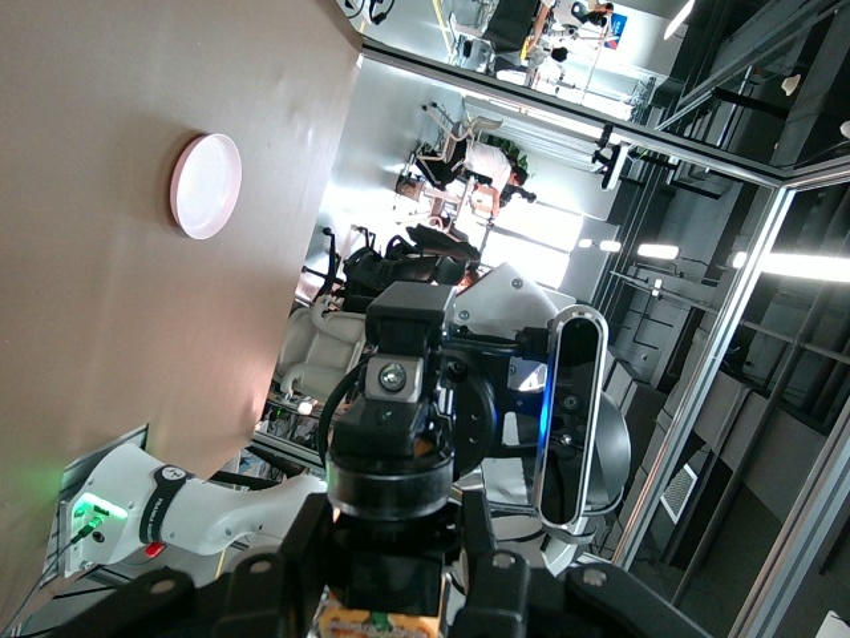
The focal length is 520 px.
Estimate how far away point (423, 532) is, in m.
0.138
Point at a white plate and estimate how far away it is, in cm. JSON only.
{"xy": [207, 173], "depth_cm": 84.8}
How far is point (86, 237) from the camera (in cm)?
67.6
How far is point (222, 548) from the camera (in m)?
0.813
